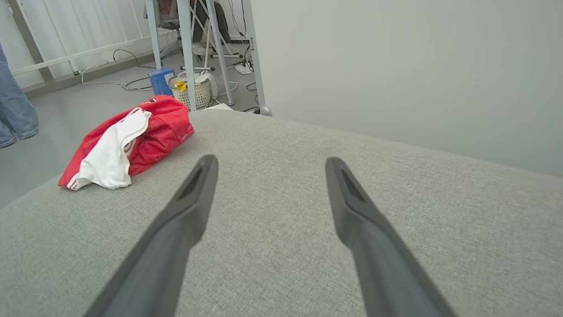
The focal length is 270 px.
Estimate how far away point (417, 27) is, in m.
0.464
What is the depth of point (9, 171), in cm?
122.4
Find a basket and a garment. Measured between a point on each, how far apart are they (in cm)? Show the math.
Basket: pixel (204, 86), depth ≈ 148.4 cm
Garment: pixel (167, 130), depth ≈ 37.8 cm
Offset in the image plane ≈ 32.2 cm
Depth offset = 148.4 − 37.8 = 110.6 cm
Distance = √(offset in the image plane² + depth offset²) = √(32.2² + 110.6²) = 115.2 cm
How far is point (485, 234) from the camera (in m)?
0.219
